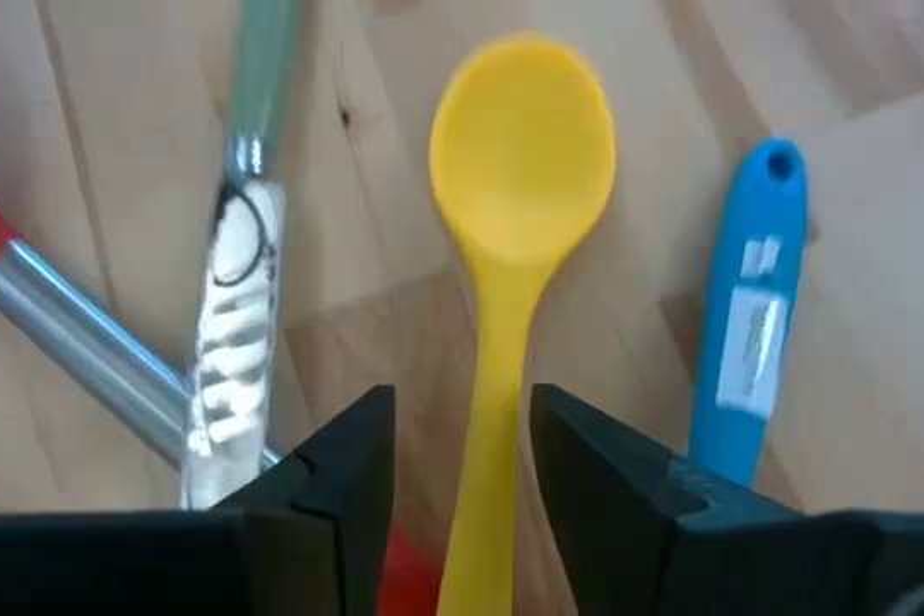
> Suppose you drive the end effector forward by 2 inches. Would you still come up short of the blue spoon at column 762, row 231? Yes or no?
No.
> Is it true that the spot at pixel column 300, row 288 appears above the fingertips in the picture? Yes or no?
Yes.
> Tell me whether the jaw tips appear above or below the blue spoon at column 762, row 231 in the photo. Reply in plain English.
The jaw tips appear below the blue spoon at column 762, row 231 in the photo.
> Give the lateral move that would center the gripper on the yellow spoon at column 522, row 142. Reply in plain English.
For the yellow spoon at column 522, row 142: 0.6 inches to the right.
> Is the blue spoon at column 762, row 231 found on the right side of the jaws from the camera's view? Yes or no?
Yes.
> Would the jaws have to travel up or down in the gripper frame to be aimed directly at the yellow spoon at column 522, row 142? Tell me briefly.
Move the gripper up.
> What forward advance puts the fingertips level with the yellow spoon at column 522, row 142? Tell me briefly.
1.6 inches more.
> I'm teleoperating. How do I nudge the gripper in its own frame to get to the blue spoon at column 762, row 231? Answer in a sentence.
It's 2.7 inches to the right, 1.2 inches up and 1.0 inches forward in the gripper's frame.
